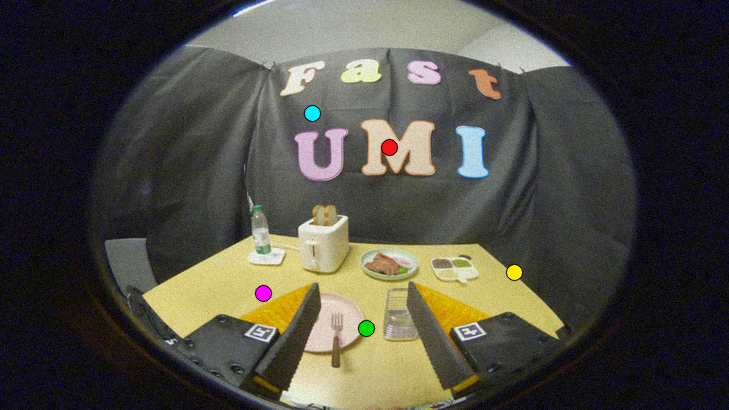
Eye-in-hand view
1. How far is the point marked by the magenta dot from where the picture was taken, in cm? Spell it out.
Forty-two centimetres
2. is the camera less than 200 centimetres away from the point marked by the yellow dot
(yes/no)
Yes
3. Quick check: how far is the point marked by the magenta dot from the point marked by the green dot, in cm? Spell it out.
Thirty centimetres
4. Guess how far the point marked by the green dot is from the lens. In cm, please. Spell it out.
Thirty-three centimetres
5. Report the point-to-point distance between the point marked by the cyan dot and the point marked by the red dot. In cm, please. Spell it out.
Forty-seven centimetres
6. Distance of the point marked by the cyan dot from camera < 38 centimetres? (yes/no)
No
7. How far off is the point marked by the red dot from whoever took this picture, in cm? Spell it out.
Eighty-three centimetres
